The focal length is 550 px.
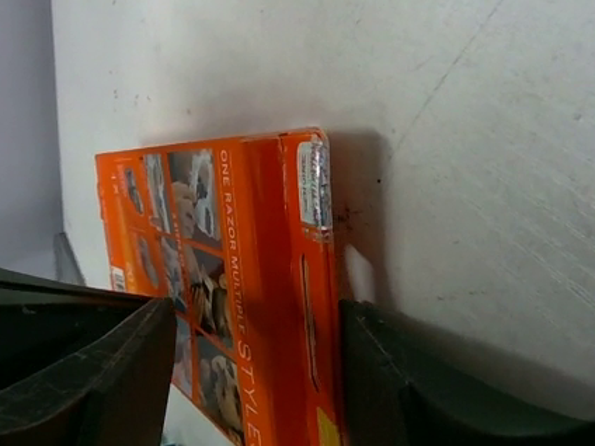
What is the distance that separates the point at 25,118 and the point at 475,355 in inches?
20.76

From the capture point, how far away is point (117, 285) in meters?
0.288

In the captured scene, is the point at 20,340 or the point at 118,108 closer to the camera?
the point at 20,340

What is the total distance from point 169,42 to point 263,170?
0.412 ft

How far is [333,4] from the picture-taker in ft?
0.451

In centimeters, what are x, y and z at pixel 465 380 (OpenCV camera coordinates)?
(2.6, 2.5, 8.8)

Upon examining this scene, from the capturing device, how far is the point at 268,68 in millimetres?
168

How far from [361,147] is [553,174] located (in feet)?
0.166

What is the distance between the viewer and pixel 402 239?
130 mm

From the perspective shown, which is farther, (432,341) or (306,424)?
(306,424)

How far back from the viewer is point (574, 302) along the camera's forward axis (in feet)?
0.316

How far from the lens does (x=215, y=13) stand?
19.3 centimetres

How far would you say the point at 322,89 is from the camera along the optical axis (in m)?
0.147

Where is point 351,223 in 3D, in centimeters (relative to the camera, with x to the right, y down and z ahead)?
(1.4, 0.0, 14.6)

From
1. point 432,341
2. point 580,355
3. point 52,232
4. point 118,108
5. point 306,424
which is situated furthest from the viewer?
point 52,232

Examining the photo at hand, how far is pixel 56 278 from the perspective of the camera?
658 mm

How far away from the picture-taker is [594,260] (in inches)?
3.63

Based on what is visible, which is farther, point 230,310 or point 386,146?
point 230,310

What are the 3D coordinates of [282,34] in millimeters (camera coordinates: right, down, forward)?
(-4, -54, 159)

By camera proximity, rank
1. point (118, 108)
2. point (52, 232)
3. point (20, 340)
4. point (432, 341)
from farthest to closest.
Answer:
point (52, 232) > point (118, 108) > point (20, 340) > point (432, 341)

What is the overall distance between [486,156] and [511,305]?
2.9 cm

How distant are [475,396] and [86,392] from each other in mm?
57
